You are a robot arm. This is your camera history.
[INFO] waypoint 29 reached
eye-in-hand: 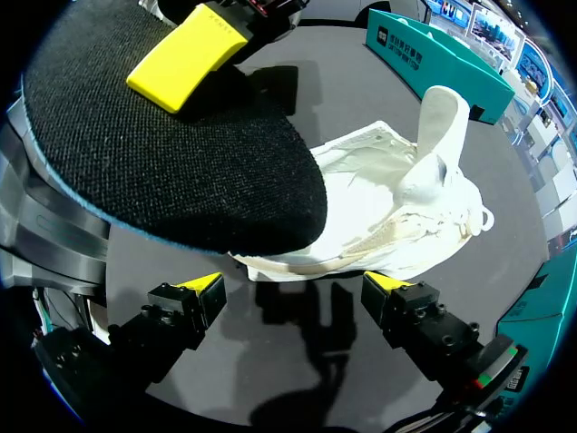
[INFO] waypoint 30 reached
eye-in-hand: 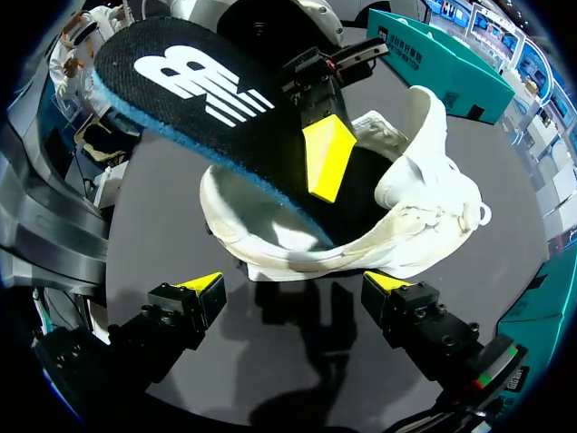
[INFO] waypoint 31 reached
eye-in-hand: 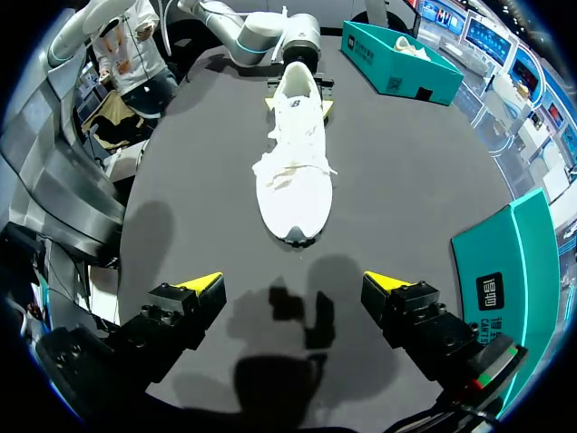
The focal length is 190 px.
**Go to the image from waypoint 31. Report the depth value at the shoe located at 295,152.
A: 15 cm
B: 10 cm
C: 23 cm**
C

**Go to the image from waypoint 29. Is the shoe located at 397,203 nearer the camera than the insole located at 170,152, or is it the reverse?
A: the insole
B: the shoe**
A

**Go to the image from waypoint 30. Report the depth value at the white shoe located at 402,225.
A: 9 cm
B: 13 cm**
A

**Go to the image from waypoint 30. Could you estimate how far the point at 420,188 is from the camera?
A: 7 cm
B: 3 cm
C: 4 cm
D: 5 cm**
A

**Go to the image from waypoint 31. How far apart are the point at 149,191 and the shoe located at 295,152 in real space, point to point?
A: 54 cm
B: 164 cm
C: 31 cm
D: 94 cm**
C

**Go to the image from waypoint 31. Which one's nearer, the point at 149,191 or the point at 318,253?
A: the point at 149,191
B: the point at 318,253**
B

